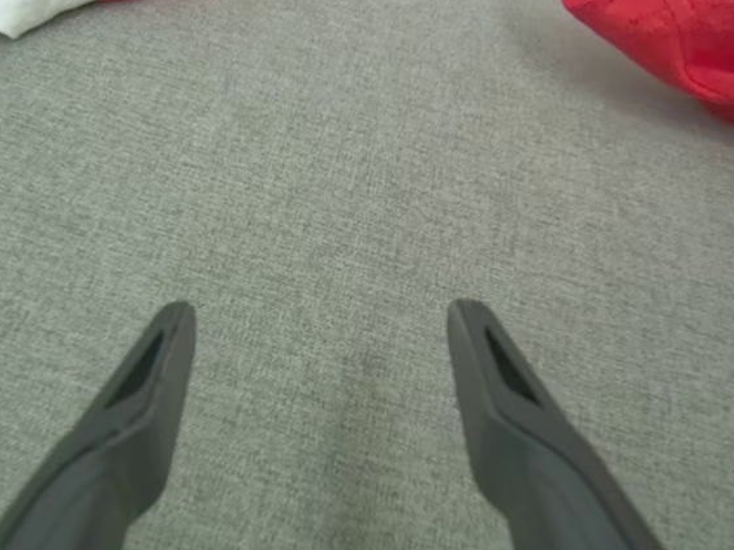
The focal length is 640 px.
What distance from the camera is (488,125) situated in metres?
0.209

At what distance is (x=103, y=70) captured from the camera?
0.599ft

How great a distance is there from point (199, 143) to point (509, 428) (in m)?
0.127

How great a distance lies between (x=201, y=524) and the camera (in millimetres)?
118

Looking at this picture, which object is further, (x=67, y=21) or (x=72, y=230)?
(x=67, y=21)

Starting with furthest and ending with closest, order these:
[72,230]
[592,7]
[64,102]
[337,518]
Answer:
[592,7] > [64,102] > [72,230] > [337,518]

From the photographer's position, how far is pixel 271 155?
17.6 cm

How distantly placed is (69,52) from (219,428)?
128 millimetres

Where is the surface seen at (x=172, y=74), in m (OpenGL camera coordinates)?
(-0.059, 0.061, -0.188)

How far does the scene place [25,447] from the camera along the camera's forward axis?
118 millimetres

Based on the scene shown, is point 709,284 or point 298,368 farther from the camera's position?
point 709,284

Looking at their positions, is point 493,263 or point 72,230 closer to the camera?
point 72,230

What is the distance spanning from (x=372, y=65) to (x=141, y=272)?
11.4 cm

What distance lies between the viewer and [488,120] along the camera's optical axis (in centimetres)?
21.1

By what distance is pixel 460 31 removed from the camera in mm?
247

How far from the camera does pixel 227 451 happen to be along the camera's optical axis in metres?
0.127

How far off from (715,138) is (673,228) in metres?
0.063

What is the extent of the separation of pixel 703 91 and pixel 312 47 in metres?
0.132

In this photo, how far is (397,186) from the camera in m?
0.181

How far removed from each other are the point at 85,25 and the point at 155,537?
16.0 cm

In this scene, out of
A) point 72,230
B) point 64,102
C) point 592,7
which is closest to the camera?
point 72,230

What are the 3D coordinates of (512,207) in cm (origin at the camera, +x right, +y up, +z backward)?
(4.1, 1.9, -18.6)

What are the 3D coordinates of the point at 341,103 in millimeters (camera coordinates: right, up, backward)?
(-8, 53, -198)
